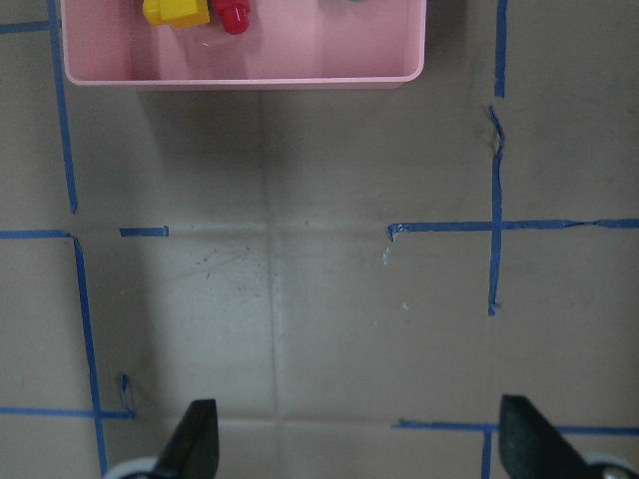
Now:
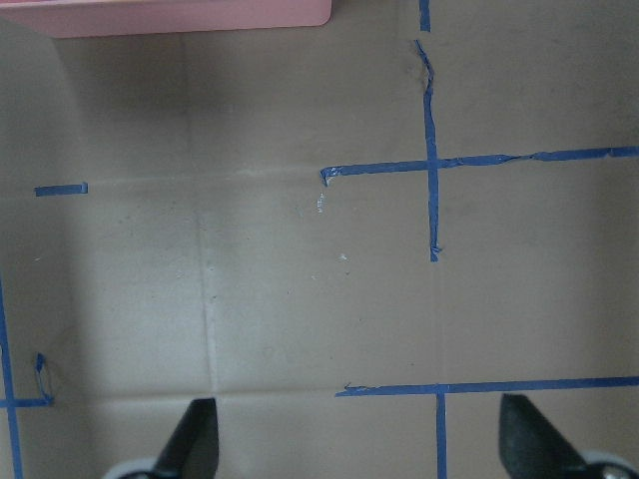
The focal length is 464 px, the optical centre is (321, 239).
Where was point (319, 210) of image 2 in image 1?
[385, 262]
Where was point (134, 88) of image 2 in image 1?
[213, 140]
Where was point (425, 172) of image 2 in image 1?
[489, 232]
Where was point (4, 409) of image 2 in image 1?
[91, 419]
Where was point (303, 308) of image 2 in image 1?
[364, 350]
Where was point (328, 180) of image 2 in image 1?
[395, 235]
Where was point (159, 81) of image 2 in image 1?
[237, 135]
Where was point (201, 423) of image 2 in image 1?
on the gripper
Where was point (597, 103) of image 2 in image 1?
out of view
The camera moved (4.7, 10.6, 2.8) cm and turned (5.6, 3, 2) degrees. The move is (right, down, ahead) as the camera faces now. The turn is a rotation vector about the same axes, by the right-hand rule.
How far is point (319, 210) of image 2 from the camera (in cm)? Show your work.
In image 1: (385, 262)
Lens distortion: small
Corrected for the turn = (385, 262) rotated by (-5.6, -3, -2) degrees = (362, 306)
Disparity in y = 306 - 210 = 96 px
Pixels from centre = 306 - 239 = 67 px
Depth = (focal length · move down - pixels from centre · move ahead) / disparity = (464 · 10.6 - 67 · 2.8) / 96 = (4918.4 - 187.6) / 96 = 4730.8 / 96 = 49.3 cm
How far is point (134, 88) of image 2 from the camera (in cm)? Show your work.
In image 1: (213, 140)
Lens distortion: small
Corrected for the turn = (213, 140) rotated by (-5.6, -3, -2) degrees = (186, 190)
Disparity in y = 190 - 88 = 102 px
Pixels from centre = 190 - 239 = -49 px
Depth = (focal length · move down - pixels from centre · move ahead) / disparity = (464 · 10.6 - (-49) · 2.8) / 102 = (4918.4 - (-137.2)) / 102 = 5055.6 / 102 = 49.6 cm
